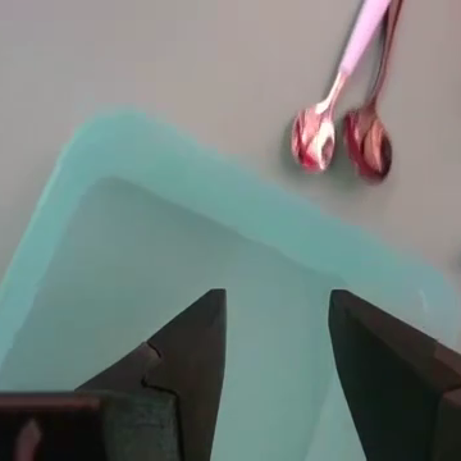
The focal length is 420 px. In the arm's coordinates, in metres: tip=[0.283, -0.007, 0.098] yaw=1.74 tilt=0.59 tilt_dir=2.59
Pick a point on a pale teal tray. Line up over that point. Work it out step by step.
Pale teal tray: pixel (59, 243)
Spot straight below the gripper: (177, 289)
Error right in the picture ≈ -0.055 m
Error up in the picture ≈ 0.022 m
Picture right, in the arm's axes = (cos(yaw), sin(yaw)) = (cos(1.74), sin(1.74)) = (-0.168, 0.986)
Picture up, in the arm's axes = (-sin(yaw), cos(yaw)) = (-0.986, -0.168)
Move = error right · picture right + error up · picture up = -0.055 · (-0.168, 0.986) + 0.022 · (-0.986, -0.168) = (-0.012, -0.058) m
Target = tip + move = (0.283, -0.007) + (-0.012, -0.058) = (0.271, -0.065) m
Length of the move = √((-0.012)² + (-0.058)²) = 0.059 m
Lined up before moving (within 0.02 m)? 0.059 ≥ 0.02, so no
